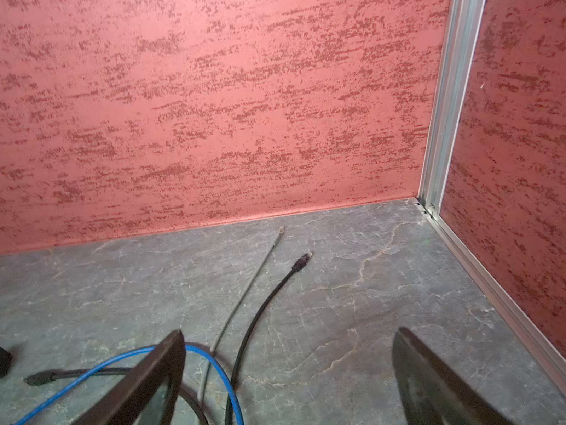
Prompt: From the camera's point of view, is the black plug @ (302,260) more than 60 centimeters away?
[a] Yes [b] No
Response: [b]

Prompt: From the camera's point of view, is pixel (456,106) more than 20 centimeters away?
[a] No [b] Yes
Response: [b]

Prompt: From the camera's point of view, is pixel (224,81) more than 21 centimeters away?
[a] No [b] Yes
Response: [b]

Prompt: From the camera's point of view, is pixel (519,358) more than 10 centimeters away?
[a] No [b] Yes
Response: [b]

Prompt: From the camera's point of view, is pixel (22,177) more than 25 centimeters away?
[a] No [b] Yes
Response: [b]

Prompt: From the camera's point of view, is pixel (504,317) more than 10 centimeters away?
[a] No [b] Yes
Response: [b]

